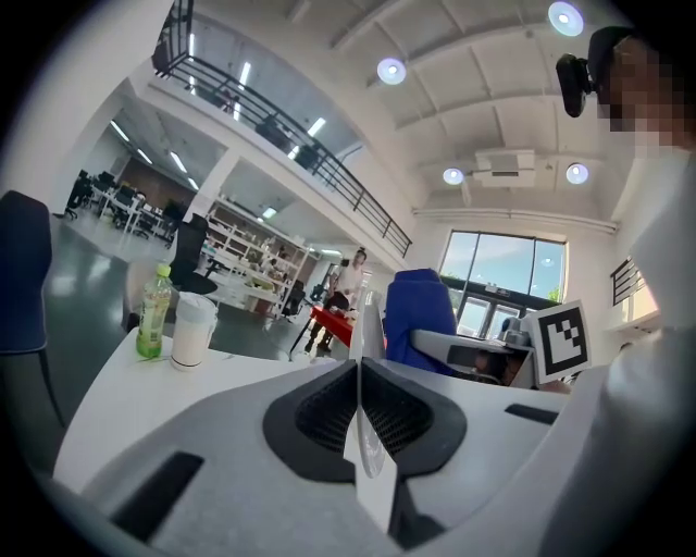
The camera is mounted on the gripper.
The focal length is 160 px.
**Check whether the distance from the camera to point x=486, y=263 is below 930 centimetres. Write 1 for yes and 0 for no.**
1

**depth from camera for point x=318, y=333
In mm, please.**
2600 millimetres or so.

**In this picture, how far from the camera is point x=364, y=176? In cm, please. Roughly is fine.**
Around 404 centimetres.

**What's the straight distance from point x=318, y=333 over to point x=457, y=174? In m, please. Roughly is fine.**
About 4.86 metres.

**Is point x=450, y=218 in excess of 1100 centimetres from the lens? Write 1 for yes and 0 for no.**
0

